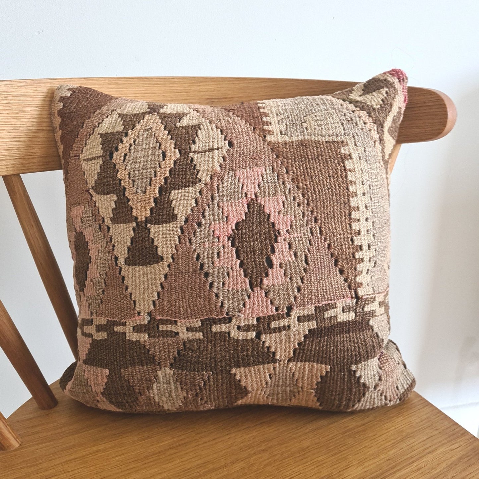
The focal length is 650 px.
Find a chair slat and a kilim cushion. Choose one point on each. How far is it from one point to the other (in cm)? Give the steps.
Chair slat: at (44, 259), depth ≈ 85.5 cm
Kilim cushion: at (233, 251), depth ≈ 71.4 cm
Gap across the image ≈ 25.0 cm
Depth gap = 85.5 - 71.4 = 14.1 cm
Straight-line distance = √(gap across the image² + depth gap²) = √(25.0² + 14.1²) = 28.7 cm
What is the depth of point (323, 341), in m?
0.724
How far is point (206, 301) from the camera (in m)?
0.716
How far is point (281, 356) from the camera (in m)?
0.727
